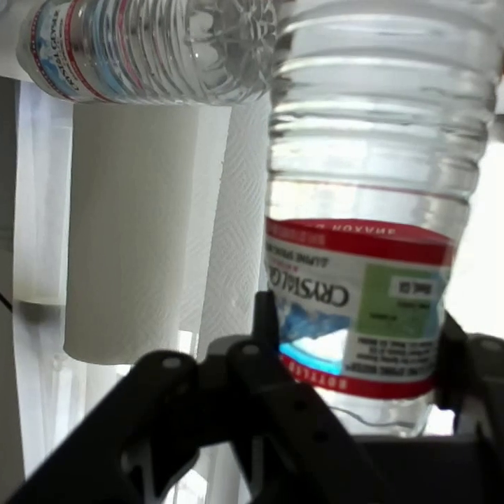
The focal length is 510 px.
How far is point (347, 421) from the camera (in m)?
0.13
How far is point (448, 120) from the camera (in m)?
0.12
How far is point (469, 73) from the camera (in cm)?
11.9
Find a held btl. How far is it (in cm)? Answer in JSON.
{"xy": [372, 168], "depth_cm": 12.2}
